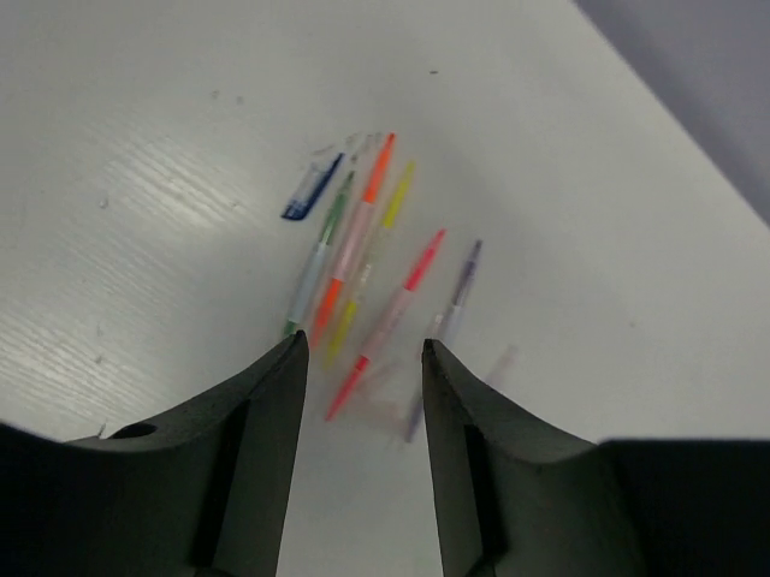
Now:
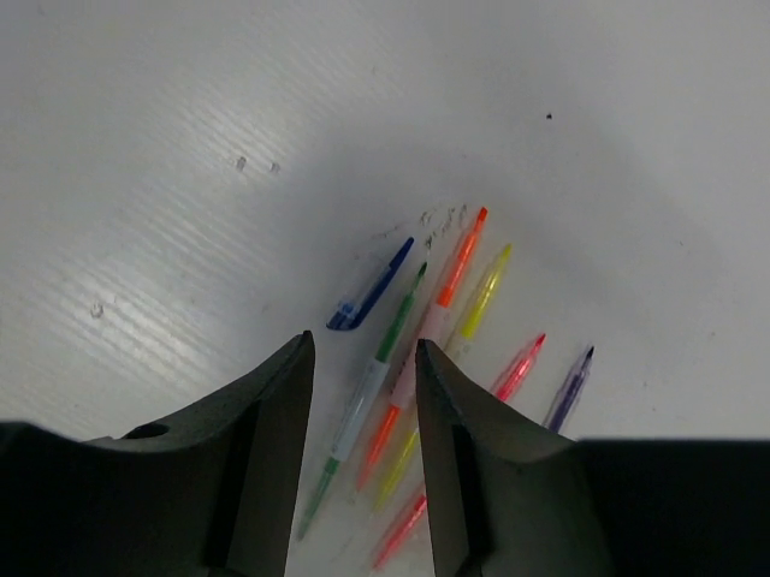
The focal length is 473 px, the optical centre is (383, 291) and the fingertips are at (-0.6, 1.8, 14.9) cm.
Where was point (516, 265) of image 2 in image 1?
[420, 175]
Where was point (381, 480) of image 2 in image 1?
[329, 342]
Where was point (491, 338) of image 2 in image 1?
[406, 230]
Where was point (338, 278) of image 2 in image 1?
[289, 181]
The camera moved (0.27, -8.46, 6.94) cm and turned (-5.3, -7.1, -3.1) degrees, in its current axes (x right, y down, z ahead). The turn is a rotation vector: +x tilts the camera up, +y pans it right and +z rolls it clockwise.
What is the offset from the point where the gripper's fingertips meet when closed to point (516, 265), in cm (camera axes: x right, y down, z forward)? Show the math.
Match in image 1: (420, 175)
Lens distortion: small
Without the rotation = (420, 175) rotated by (5.3, 7.1, 3.1) degrees = (490, 129)
Parallax in y = 129 − 265 = -136 px
Pixels from centre = 129 − 291 = -162 px
Depth = (focal length × move down − pixels from centre × move ahead) ÷ parallax = (473 × (-8.46) − (-162) × 6.94) ÷ (-136) = (-4001.58 − (-1124.28)) ÷ (-136) = -2877.3 ÷ (-136) = 21.2 cm
Right of the camera = (x − centre x) × depth ÷ focal length = (516 − 383) × 21.2 ÷ 473 = 6.0 cm
Down from the camera = (y − centre y) × depth ÷ focal length = (265 − 291) × 21.2 ÷ 473 = -1.2 cm
From the fingertips = (right, down, depth) − fingertips = (6.0, -1.2, 21.2) − (-0.6, 1.8, 14.9) = (6.6, -3.0, 6.3) cm
Between the fingers? no
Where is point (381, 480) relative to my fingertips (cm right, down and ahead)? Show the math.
Match in image 1: (329, 342)
Lens distortion: small
Without the rotation = (329, 342) rotated by (5.3, 7.1, 3.1) degrees = (387, 296)
Parallax in y = 296 − 480 = -184 px
Pixels from centre = 296 − 291 = 5 px
Depth = (focal length × move down − pixels from centre × move ahead) ÷ parallax = (473 × (-8.46) − 5 × 6.94) ÷ (-184) = (-4001.58 − 34.7) ÷ (-184) = -4036.28 ÷ (-184) = 21.9 cm
Right of the camera = (x − centre x) × depth ÷ focal length = (381 − 383) × 21.9 ÷ 473 = -0.1 cm
Down from the camera = (y − centre y) × depth ÷ focal length = (480 − 291) × 21.9 ÷ 473 = 8.8 cm
From the fingertips = (right, down, depth) − fingertips = (-0.1, 8.8, 21.9) − (-0.6, 1.8, 14.9) = (0.5, 7.0, 7.0) cm
Between the fingers? no
